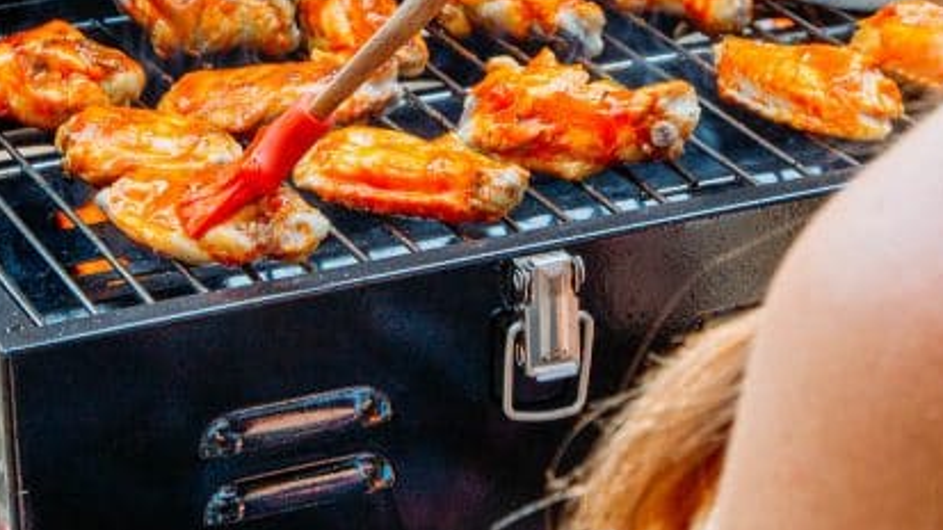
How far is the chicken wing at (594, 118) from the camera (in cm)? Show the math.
Edges: (466, 99), (687, 143)
True span ≈ 19.0 cm
Apparent span = √((687 − 466)² + (143 − 99)²) = 225 px
Focal length ≈ 2550 px
Depth = focal length × true span ÷ apparent span = 2550 × 19.0 ÷ 225 = 215.3 cm
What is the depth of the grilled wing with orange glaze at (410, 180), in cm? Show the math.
Edges: (300, 162), (526, 190)
True span ≈ 18.3 cm
Apparent span = √((526 − 300)² + (190 − 162)²) = 228 px
Depth = focal length × true span ÷ apparent span = 2550 × 18.3 ÷ 228 = 204.7 cm
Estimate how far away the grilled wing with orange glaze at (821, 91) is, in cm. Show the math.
Edges: (714, 77), (903, 101)
True span ≈ 16.9 cm
Apparent span = √((903 − 714)² + (101 − 77)²) = 191 px
Depth = focal length × true span ÷ apparent span = 2550 × 16.9 ÷ 191 = 225.6 cm
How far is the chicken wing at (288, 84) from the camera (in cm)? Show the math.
Edges: (159, 109), (400, 84)
True span ≈ 21.5 cm
Apparent span = √((400 − 159)² + (109 − 84)²) = 242 px
Depth = focal length × true span ÷ apparent span = 2550 × 21.5 ÷ 242 = 226.5 cm
